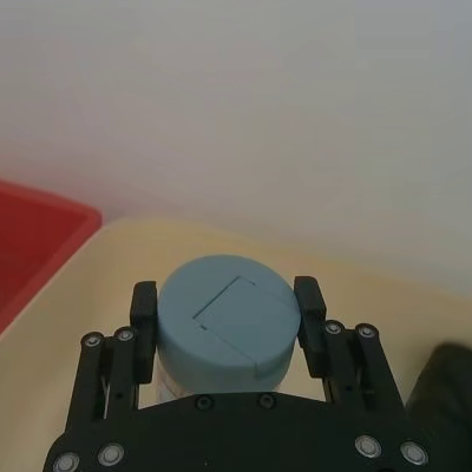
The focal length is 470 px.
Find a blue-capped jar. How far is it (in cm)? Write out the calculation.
Location: (228, 321)
Opposite edges: (158, 324), (299, 324)
Apparent size = 299 - 158 = 141 px
Physical size ≈ 4.6 cm
Depth = focal length * physical size / apparent size = 470 * 4.6 / 141 = 15.3 cm
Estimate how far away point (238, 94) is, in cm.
36.1
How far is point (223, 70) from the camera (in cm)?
35.6
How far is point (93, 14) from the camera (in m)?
0.374
